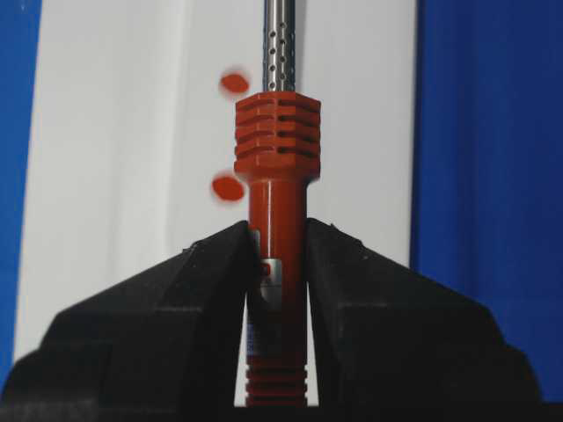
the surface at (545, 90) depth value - 37.6cm.
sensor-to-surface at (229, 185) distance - 33.5cm.
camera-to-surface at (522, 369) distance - 7.1cm.
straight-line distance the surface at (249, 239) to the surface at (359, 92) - 23.8cm.
